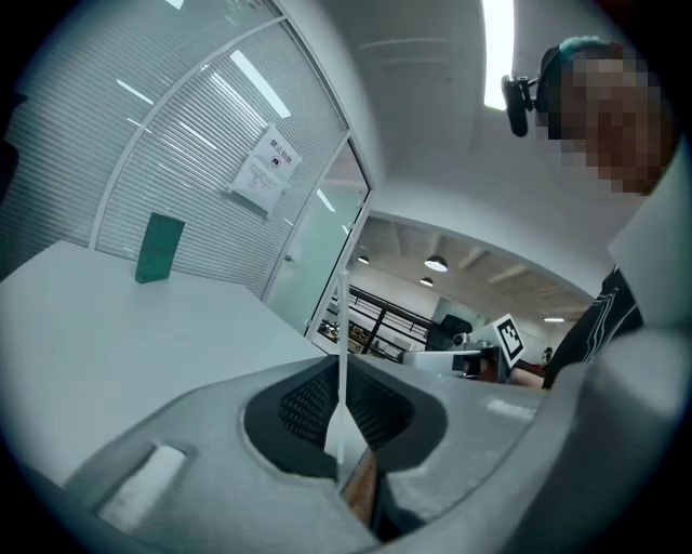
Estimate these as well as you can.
Looking through the camera, the point at (227, 157) is about 0.64 meters away.
In the depth comparison of the point at (374, 330) and the point at (283, 353), the closer one is the point at (283, 353).
In camera coordinates, the point at (367, 131) has a depth of 1.46 meters.
Looking at the point at (377, 322) and the point at (450, 266), the one further back is the point at (450, 266).
The depth at the point at (417, 141) is 2.02 meters.
distance from the point at (450, 266) to the point at (227, 157) is roughly 6.37 meters
